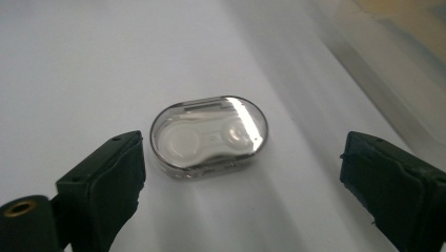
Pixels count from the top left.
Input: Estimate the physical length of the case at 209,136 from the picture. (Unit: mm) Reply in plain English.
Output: It's 69 mm long.
